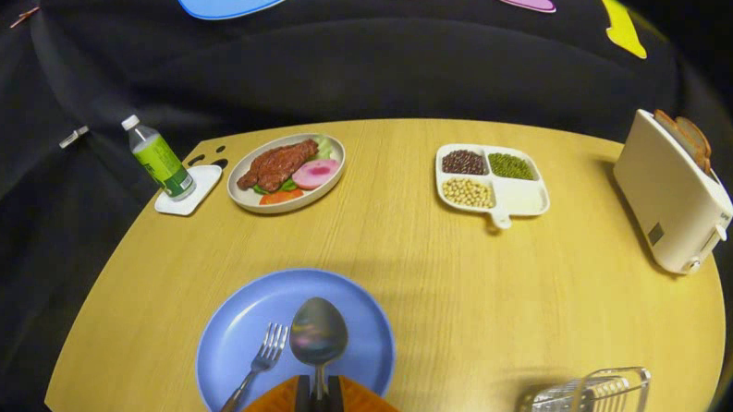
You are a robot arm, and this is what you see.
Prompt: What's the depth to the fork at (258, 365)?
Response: 24.1 cm

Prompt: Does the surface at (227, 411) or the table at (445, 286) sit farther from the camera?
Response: the table at (445, 286)

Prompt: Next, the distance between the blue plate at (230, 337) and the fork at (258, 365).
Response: 5.0 cm

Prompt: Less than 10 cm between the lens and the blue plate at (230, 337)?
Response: no

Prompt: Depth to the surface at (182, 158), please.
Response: 74.8 cm

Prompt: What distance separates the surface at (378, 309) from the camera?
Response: 26.3 cm

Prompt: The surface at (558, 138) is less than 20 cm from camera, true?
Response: no

